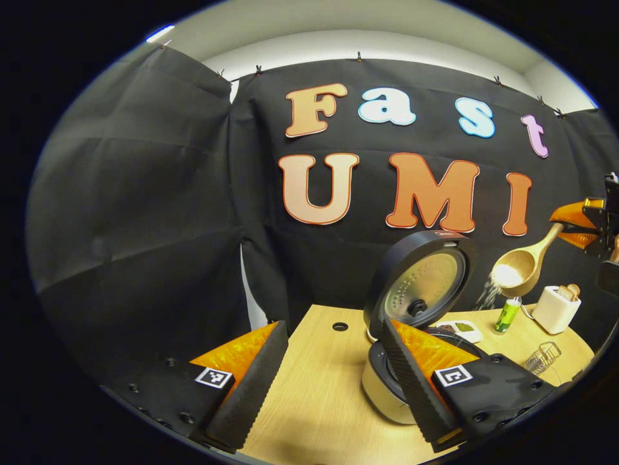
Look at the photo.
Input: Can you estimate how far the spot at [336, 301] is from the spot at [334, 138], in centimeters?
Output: 81.1 centimetres
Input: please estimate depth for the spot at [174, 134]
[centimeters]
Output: 58.6 centimetres
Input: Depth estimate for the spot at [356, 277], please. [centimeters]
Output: 83.0 centimetres
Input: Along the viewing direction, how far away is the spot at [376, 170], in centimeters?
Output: 70.9 centimetres
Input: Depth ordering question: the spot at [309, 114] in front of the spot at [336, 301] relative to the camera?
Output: yes
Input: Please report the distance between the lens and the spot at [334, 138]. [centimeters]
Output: 74.9 centimetres
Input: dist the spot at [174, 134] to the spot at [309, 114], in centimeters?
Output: 57.7 centimetres
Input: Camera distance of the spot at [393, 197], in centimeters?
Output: 70.5 centimetres
